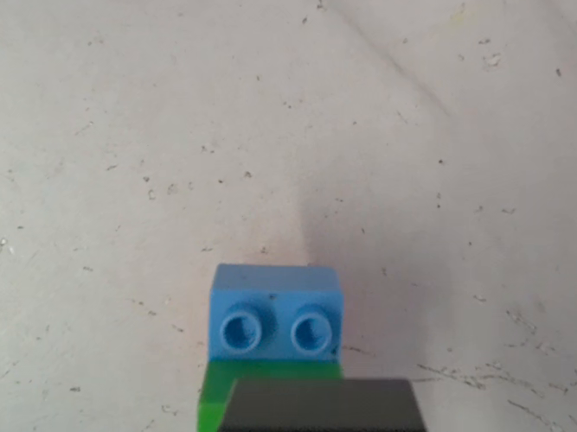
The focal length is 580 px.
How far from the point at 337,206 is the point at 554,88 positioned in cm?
8.2

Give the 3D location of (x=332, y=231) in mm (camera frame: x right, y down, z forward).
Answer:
(15, 4, 197)

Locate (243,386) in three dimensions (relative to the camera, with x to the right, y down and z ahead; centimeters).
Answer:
(-0.7, 2.5, 9.7)

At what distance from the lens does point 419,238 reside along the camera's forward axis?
19.8cm

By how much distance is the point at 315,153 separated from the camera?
0.628ft

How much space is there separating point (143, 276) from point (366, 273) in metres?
0.074

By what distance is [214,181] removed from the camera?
0.630 feet

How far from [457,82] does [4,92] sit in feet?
0.476

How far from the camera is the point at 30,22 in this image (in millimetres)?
180

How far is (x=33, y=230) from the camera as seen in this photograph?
193 millimetres

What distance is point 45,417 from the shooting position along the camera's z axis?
206 millimetres

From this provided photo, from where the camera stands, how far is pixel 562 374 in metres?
0.210

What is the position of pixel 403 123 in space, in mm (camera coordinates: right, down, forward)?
(39, -29, 190)

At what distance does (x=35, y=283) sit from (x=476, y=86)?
0.513 ft

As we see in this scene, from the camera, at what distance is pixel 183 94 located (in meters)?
0.186

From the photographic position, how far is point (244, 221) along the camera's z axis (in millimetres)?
195

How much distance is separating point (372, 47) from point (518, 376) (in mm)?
119
